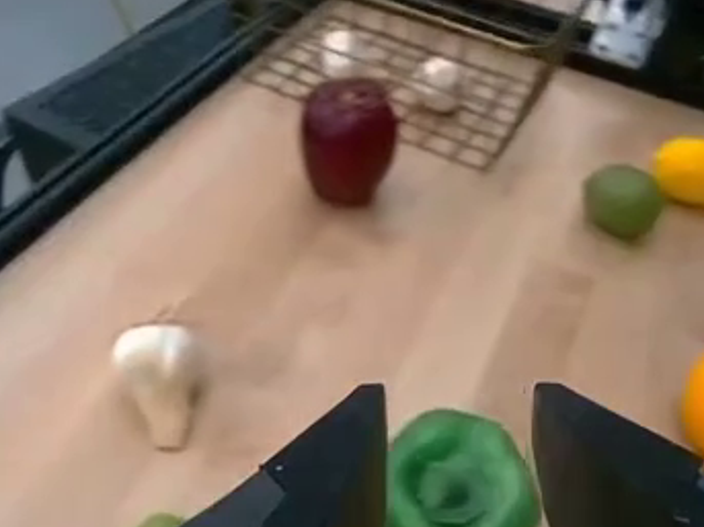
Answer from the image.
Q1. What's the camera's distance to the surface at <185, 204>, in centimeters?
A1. 48.6 centimeters

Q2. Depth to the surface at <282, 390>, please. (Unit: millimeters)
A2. 381 millimeters

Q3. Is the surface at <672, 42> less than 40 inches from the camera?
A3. yep

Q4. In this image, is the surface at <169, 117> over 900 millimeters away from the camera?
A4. nope

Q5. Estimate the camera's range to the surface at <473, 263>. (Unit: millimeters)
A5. 463 millimeters

